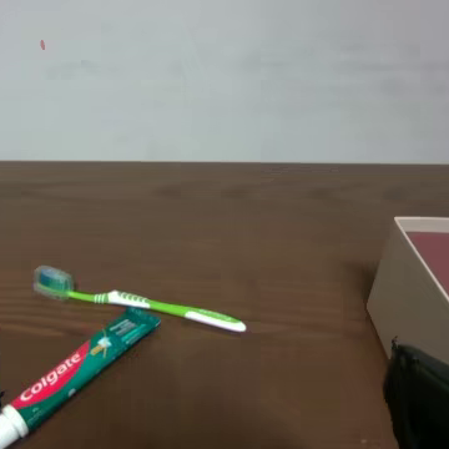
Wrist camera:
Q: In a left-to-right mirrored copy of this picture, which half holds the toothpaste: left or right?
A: right
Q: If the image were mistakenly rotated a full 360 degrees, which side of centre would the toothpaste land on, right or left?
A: left
